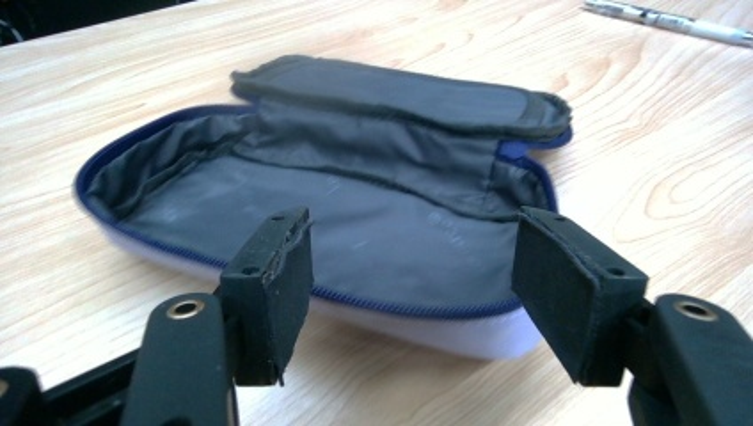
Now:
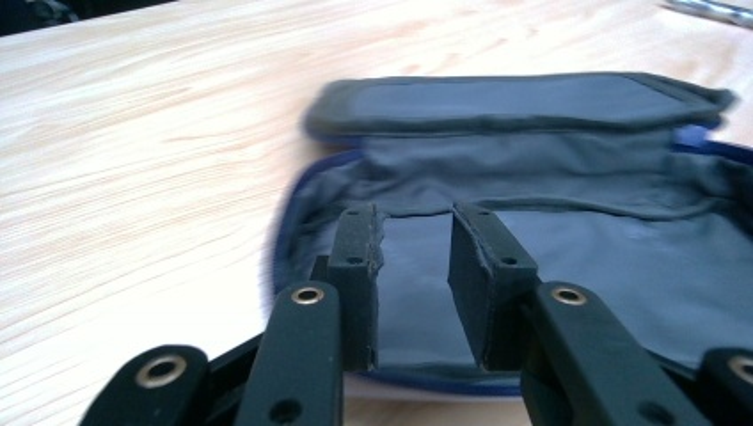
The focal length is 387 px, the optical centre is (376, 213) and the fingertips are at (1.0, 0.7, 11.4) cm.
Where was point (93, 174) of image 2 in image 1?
[53, 192]
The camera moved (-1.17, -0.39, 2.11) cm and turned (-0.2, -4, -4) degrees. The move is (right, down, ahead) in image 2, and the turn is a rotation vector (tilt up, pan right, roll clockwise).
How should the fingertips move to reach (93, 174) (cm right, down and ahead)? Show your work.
Match in image 1: (53, 192)
Lens distortion: small
Corrected for the turn = (53, 192) rotated by (0.2, 4, 4) degrees = (98, 171)
Disparity in x = 98 - 93 = 5 px, too small to triangulate
Estimated depth: about 23.8 cm
Right of the camera: about -17.6 cm
Down from the camera: about -2.4 cm
Offset = (right, down, depth) - fingertips = (-17.6, -2.4, 23.8) - (1.0, 0.7, 11.4) = (-18.6, -3.1, 12.4) cm
Between the fingers? no
